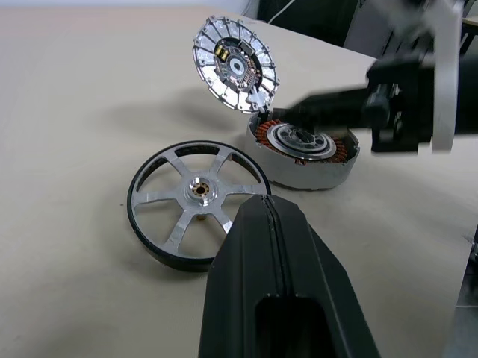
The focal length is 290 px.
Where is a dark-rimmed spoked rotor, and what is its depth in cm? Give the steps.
Location: (199, 193)
Endpoints: (148, 248), (232, 146)
Apparent size = sqrt((232 - 148)^2 + (248 - 146)^2) = 132 px
Real size: about 8.2 cm
Depth = focal length * real size / apparent size = 290 * 8.2 / 132 = 18.0 cm
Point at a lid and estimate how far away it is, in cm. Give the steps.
Location: (236, 66)
Endpoints: (200, 29), (271, 101)
Apparent size = sqrt((271 - 200)^2 + (101 - 29)^2) = 101 px
Real size: about 8.6 cm
Depth = focal length * real size / apparent size = 290 * 8.6 / 101 = 24.7 cm
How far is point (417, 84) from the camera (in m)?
0.160
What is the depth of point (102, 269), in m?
0.156
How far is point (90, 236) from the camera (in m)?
0.170
